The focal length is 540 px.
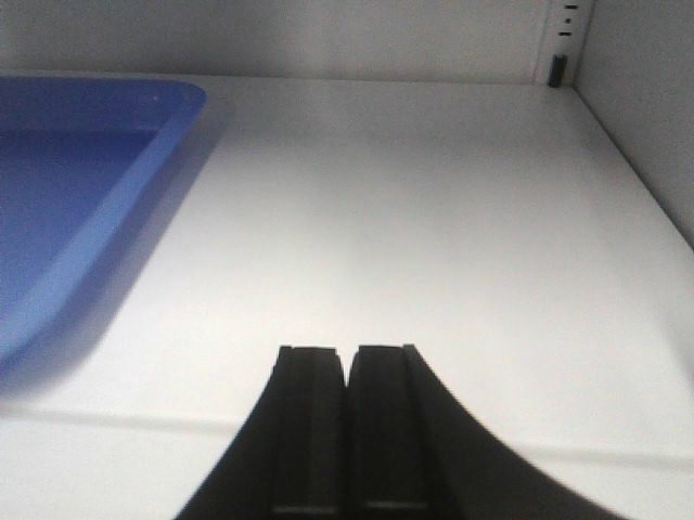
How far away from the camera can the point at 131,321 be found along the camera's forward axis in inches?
9.31

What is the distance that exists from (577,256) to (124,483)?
227mm

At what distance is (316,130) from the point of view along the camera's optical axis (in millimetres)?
400

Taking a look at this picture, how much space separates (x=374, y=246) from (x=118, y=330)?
129 mm

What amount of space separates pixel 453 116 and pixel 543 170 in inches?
3.88

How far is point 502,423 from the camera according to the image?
19.6cm

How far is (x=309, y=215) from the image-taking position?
30.7 centimetres

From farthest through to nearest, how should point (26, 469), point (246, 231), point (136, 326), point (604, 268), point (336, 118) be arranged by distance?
1. point (336, 118)
2. point (246, 231)
3. point (604, 268)
4. point (136, 326)
5. point (26, 469)

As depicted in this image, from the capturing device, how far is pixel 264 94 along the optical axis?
457 mm

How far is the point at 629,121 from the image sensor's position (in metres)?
0.366

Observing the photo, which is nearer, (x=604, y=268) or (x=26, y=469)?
(x=26, y=469)

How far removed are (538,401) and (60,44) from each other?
0.492 metres

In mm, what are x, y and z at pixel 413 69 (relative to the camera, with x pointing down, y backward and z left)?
(-156, -488, -62)

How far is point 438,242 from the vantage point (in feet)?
0.939

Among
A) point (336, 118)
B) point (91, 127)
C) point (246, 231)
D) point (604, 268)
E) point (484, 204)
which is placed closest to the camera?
point (604, 268)

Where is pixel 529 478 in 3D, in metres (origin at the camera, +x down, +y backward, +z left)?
(0.030, -0.068, -0.023)

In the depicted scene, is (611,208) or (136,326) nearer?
(136,326)

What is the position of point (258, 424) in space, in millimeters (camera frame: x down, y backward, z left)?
(29, -84, 14)

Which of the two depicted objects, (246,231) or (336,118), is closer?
(246,231)

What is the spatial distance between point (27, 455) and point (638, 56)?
1.311 feet

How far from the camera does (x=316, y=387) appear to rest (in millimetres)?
92

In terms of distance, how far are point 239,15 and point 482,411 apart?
40.0 cm

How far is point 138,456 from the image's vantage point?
18.5cm
